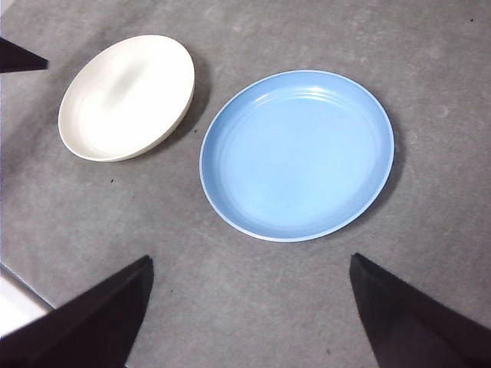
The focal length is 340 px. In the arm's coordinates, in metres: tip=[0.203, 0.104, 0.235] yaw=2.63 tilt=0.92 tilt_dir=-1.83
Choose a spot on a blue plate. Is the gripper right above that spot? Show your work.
Blue plate: pixel (297, 155)
Where the gripper would land: (328, 331)
Error right in the picture: about -0.013 m
Error up in the picture: about 0.175 m
Picture right, in the arm's axes = (cos(yaw), sin(yaw)) = (cos(2.63), sin(2.63)) = (-0.872, 0.490)
Picture up, in the arm's axes = (-sin(yaw), cos(yaw)) = (-0.490, -0.872)
Move = error right * picture right + error up * picture up = -0.013 * (-0.872, 0.490) + 0.175 * (-0.490, -0.872) = (-0.074, -0.159) m
New position = tip + move = (0.203, 0.104) + (-0.074, -0.159) = (0.129, -0.055) m
Length of the move = sqrt((-0.074)^2 + (-0.159)^2) = 0.175 m
Lined up (within 0.02 m)? 0.175 >= 0.02, so no
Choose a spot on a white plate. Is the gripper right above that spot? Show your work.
White plate: pixel (130, 96)
Where the gripper would land: (328, 331)
Error right in the picture: about -0.234 m
Error up in the picture: about 0.304 m
Picture right, in the arm's axes = (cos(yaw), sin(yaw)) = (cos(2.63), sin(2.63)) = (-0.872, 0.490)
Picture up, in the arm's axes = (-sin(yaw), cos(yaw)) = (-0.490, -0.872)
Move = error right * picture right + error up * picture up = -0.234 * (-0.872, 0.490) + 0.304 * (-0.490, -0.872) = (0.055, -0.380) m
New position = tip + move = (0.203, 0.104) + (0.055, -0.380) = (0.258, -0.276) m
Length of the move = sqrt(0.055^2 + (-0.380)^2) = 0.384 m
Lined up (within 0.02 m)? 0.384 >= 0.02, so no
